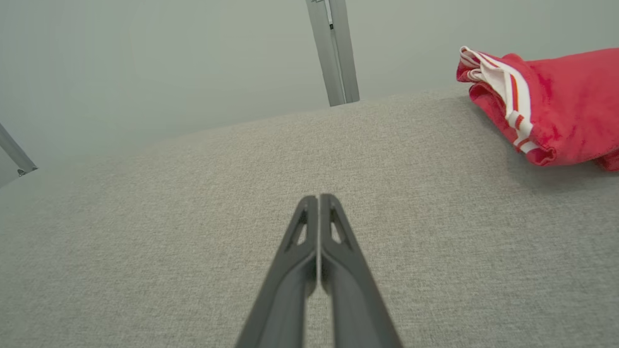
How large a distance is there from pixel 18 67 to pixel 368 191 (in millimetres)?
1000

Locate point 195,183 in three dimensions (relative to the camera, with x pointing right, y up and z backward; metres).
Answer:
(-0.123, -0.010, -0.334)

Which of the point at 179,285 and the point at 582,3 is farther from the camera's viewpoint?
the point at 582,3

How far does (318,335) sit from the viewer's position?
0.175 m

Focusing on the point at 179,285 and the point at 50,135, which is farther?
the point at 50,135

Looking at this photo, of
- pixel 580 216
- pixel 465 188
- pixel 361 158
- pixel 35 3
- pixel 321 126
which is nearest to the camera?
pixel 580 216

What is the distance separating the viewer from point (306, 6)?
634mm

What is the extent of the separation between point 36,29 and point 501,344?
102.7 centimetres

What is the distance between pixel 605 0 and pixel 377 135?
0.612 m

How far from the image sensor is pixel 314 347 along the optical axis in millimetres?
171

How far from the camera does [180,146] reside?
1.446 ft

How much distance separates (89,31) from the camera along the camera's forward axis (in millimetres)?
703

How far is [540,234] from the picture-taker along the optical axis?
192 mm

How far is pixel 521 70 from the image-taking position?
0.251 metres

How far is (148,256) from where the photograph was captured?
0.844 feet

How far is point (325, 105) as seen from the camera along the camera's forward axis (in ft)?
2.466

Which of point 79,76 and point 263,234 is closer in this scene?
point 263,234

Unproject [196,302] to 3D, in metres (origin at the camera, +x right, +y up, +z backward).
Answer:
(-0.077, -0.088, -0.210)

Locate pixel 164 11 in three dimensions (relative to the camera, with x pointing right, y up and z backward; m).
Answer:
(-0.312, 0.352, -0.663)

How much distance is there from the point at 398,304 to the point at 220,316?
0.112 meters

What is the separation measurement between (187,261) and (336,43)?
0.577 meters

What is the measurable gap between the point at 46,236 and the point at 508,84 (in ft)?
1.537

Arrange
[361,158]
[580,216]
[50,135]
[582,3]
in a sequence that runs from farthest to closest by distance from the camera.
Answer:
[50,135] > [582,3] > [361,158] > [580,216]
